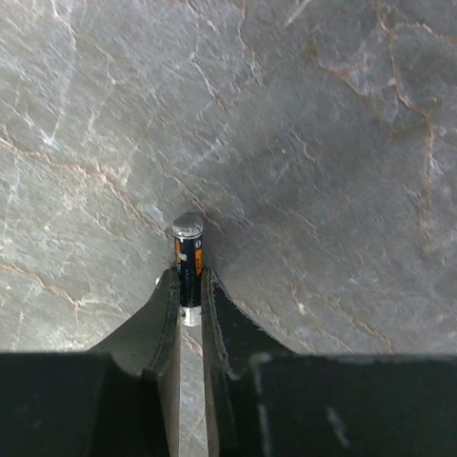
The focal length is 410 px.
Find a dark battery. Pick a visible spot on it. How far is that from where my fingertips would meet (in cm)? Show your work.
Where the fingertips would meet: at (192, 277), depth ≈ 14.9 cm
Dark battery: at (188, 226), depth ≈ 13.5 cm
Ahead = object depth − fingertip depth = 13.5 − 14.9 = -1.4 cm
Right of the fingertips ≈ -0.1 cm
Down from the fingertips ≈ -1.8 cm
Distance = √(ahead² + right² + down²) = √((-1.4)² + (-0.1)² + (-1.8)²) = 2.3 cm
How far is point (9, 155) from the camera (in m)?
0.131
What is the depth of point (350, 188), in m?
0.137
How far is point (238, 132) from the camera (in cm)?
12.8
